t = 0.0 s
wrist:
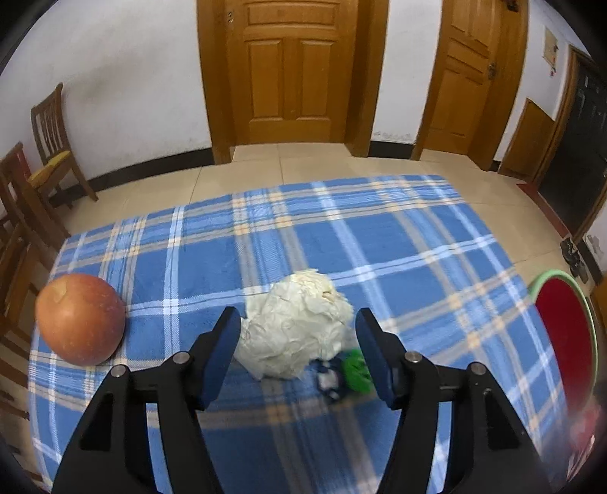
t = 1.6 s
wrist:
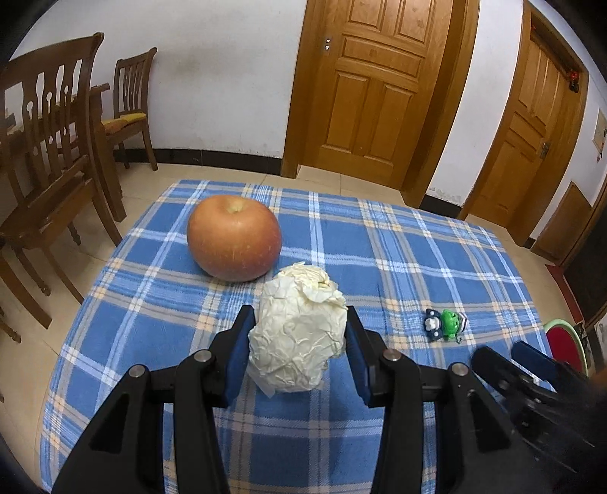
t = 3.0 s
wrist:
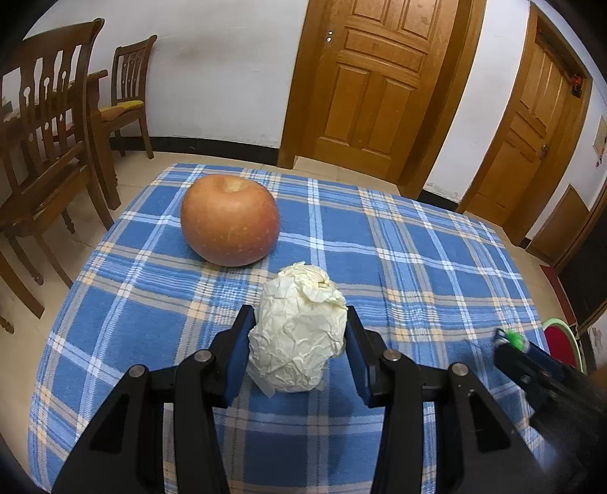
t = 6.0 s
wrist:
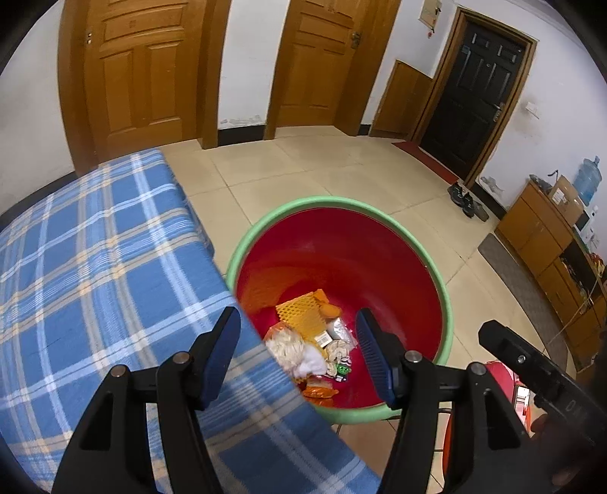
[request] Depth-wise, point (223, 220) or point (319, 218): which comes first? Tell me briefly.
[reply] Point (319, 218) is in front.
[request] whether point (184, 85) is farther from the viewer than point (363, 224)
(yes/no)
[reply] yes
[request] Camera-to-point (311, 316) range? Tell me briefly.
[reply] 40.6 cm or so.
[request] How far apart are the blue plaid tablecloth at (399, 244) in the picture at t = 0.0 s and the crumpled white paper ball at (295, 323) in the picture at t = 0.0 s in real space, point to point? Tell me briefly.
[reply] My estimate is 13.3 cm.
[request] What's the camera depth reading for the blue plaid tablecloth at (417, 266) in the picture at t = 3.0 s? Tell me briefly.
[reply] 21.5 cm.
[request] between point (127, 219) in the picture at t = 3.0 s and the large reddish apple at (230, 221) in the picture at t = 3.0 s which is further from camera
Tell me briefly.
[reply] Probably point (127, 219) in the picture at t = 3.0 s.
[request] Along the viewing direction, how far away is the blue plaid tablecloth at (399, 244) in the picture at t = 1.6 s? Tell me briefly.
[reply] Approximately 25.4 cm.
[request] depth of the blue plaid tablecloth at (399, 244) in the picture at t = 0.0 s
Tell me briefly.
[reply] Roughly 19.6 cm.
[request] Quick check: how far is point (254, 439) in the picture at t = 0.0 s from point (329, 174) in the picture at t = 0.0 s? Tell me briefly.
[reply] Around 130.3 cm.
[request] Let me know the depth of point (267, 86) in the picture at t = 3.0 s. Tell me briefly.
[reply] It's roughly 108.5 cm from the lens.
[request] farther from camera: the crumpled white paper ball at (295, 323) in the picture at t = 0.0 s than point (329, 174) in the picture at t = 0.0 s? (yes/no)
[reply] no
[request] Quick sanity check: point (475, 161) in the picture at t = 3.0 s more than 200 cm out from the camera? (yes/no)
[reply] no
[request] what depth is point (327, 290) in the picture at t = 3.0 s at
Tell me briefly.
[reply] About 9.9 cm from the camera.
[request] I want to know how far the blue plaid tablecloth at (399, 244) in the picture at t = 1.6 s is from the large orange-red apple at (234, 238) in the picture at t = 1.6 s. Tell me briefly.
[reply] Approximately 18.7 cm.
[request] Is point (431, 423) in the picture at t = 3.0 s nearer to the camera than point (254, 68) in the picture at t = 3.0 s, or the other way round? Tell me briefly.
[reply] Point (431, 423) in the picture at t = 3.0 s sits closer.
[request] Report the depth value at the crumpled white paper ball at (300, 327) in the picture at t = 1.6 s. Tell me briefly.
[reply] Roughly 9.2 cm from the viewpoint.
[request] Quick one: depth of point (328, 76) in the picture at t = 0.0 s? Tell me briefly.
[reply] 115.3 cm, roughly.
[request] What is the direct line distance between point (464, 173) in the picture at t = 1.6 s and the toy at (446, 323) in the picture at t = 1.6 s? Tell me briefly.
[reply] 157.2 cm
